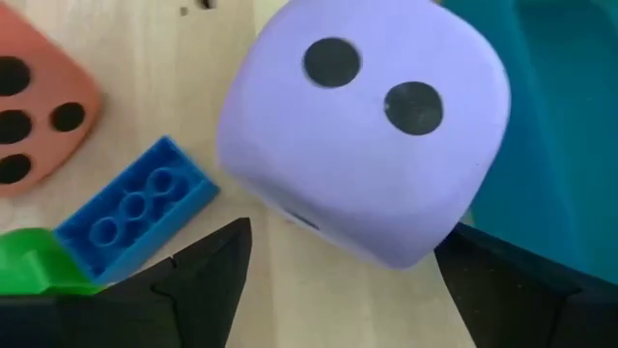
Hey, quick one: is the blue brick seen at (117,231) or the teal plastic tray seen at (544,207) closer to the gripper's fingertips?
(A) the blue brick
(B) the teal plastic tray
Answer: (B) the teal plastic tray
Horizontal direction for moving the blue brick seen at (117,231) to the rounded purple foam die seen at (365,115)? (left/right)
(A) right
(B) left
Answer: (A) right
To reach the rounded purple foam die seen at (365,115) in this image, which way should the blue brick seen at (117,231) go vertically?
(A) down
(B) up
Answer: (B) up
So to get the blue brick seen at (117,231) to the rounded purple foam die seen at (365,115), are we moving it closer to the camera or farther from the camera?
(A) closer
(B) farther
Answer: (A) closer
